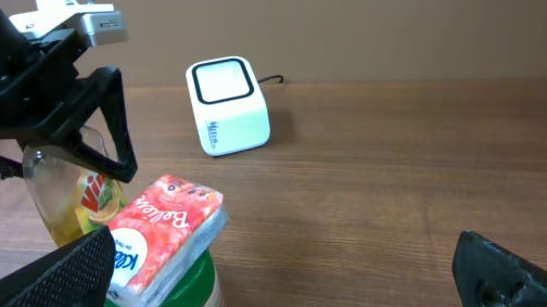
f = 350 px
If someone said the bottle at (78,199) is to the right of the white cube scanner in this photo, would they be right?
no

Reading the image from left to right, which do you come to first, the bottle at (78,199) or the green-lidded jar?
the bottle

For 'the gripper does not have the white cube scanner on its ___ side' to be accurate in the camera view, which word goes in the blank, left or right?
right

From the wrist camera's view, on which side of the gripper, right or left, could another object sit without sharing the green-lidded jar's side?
right

